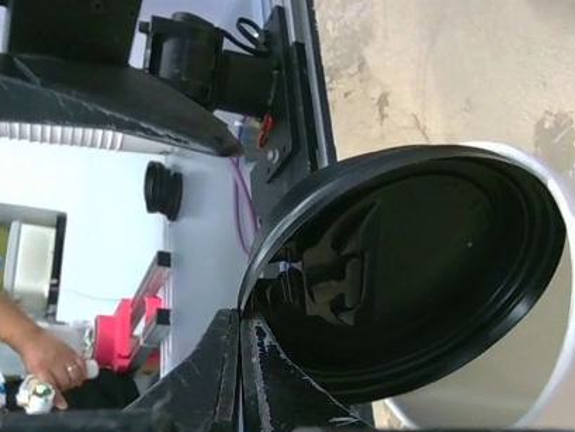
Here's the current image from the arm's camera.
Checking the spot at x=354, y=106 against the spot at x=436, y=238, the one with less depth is the spot at x=436, y=238.
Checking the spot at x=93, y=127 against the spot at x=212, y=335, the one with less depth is the spot at x=212, y=335.
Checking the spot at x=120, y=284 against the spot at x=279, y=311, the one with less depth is the spot at x=279, y=311.
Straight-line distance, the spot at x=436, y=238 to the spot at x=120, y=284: ninety-three inches.
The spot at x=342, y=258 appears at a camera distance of six inches.
